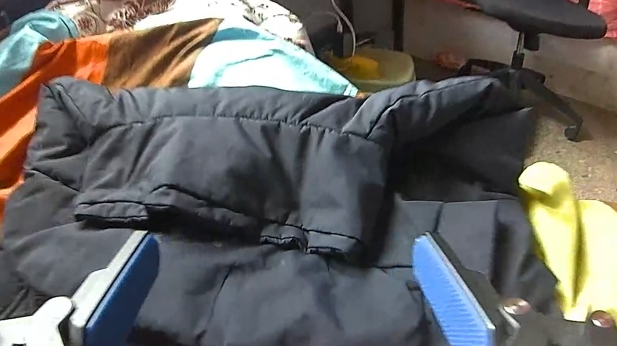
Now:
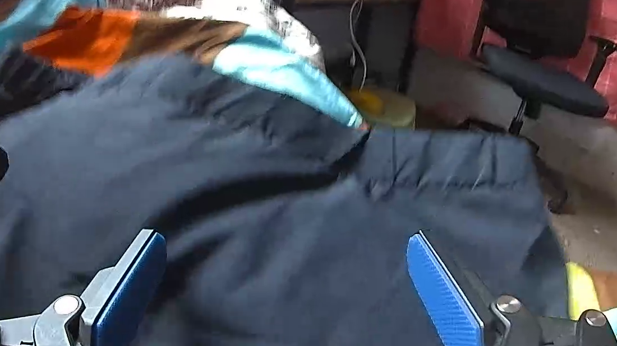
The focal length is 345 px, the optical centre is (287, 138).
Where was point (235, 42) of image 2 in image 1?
[212, 39]
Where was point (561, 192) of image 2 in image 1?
[575, 119]
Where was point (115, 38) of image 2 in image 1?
[93, 64]
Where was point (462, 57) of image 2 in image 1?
[450, 1]
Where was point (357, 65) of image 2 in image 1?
[345, 31]
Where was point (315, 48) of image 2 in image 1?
[297, 26]
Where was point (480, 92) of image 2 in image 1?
[476, 32]
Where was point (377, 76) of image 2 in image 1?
[370, 37]
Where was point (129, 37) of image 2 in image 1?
[106, 60]
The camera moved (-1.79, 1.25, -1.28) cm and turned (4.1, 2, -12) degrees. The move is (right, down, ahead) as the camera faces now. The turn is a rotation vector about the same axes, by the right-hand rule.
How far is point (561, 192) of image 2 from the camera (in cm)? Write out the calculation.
Match in image 1: (575, 119)
Lens distortion: too large to triangulate
Depth by eye: about 106.3 cm
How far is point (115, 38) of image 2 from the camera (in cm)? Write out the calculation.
Match in image 1: (93, 64)
Lens distortion: too large to triangulate
Depth by eye: about 45.8 cm
